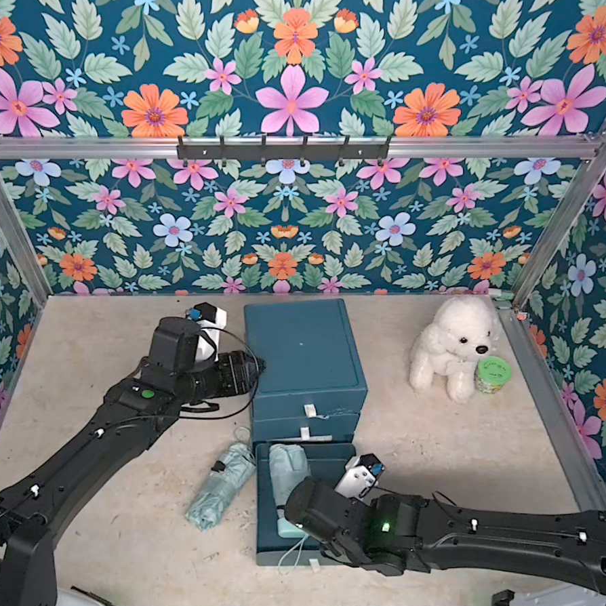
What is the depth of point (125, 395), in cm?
61.3
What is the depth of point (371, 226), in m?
1.12
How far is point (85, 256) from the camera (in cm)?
116.9
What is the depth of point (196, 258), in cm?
117.7
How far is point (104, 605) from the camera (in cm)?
65.0
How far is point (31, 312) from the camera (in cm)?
123.6
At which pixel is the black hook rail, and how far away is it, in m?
(304, 152), 0.936 m
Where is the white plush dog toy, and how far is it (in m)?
(464, 330), 0.925 m
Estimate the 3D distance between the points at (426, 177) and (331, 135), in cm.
22.7
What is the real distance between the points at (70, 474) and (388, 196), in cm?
85.4
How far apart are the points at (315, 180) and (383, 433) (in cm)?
53.4
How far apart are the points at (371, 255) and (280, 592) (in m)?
0.75
